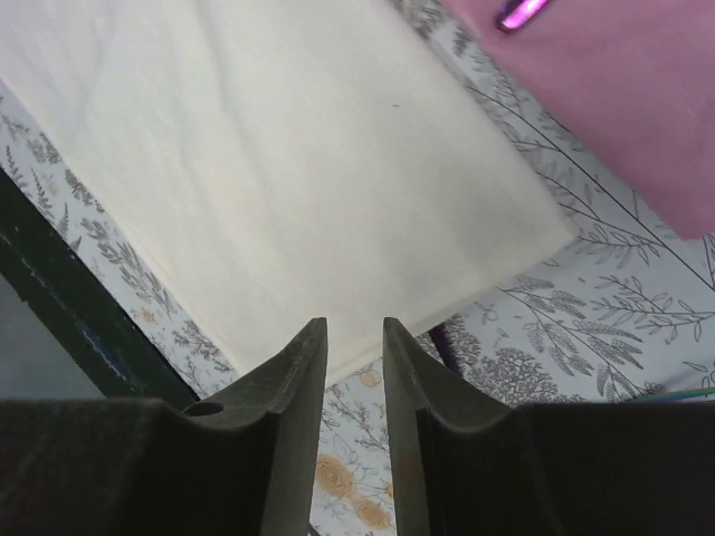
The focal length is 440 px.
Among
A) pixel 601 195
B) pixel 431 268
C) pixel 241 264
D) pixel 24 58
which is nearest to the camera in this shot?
pixel 601 195

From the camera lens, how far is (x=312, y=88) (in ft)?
0.71

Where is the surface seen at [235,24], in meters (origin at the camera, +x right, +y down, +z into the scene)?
(-0.063, -0.127, 0.222)

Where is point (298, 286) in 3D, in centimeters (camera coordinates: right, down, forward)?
(-3.6, 0.8, 27.1)

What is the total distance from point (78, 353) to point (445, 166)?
1.371ft

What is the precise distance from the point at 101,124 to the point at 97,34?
56mm

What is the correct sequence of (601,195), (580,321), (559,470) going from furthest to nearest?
(580,321)
(601,195)
(559,470)

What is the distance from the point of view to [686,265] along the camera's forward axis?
174 millimetres

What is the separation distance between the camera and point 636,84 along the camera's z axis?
0.498ft

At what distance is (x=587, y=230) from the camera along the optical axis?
18.6 cm

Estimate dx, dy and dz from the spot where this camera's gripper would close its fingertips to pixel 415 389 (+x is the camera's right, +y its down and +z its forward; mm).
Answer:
(12, 3, -64)

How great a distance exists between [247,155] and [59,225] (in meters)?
0.22

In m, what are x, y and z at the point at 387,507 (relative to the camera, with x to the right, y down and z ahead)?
(0.021, 0.169, 0.313)

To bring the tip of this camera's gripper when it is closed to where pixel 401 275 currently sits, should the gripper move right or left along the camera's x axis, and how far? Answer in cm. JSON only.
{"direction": "right", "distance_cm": 2.5}

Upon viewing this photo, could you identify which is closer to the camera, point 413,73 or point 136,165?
point 413,73

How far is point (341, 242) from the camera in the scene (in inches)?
9.61

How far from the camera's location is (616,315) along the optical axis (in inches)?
7.62

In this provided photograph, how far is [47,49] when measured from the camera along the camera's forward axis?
29.2 cm

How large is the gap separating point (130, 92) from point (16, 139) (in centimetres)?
15.2

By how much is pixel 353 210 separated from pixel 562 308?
113 millimetres

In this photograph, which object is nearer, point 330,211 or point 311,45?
point 311,45

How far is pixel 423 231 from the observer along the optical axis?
8.64 inches

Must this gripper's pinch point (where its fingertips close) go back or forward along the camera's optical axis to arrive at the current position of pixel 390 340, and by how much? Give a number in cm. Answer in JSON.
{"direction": "back", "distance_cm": 2.8}

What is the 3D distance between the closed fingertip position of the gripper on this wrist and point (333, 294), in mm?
112

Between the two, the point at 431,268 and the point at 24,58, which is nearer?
the point at 431,268

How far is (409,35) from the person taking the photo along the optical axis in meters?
0.19

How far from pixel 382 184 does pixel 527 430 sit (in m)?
0.20
